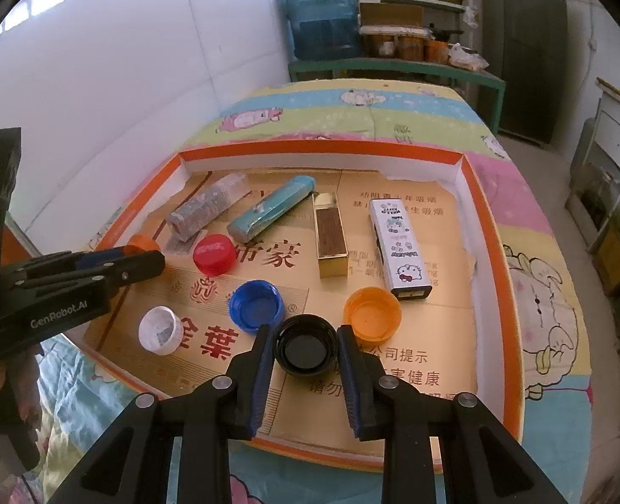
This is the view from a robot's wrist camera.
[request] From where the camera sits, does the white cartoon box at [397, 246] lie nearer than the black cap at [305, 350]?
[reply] no
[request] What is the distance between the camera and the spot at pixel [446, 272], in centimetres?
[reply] 15.0 centimetres
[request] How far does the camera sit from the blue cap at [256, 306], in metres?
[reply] 0.145 metres
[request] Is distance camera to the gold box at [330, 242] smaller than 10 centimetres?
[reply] no
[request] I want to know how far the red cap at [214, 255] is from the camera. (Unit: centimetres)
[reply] 16.3 centimetres
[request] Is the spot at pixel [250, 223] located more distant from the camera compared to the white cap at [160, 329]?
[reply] yes
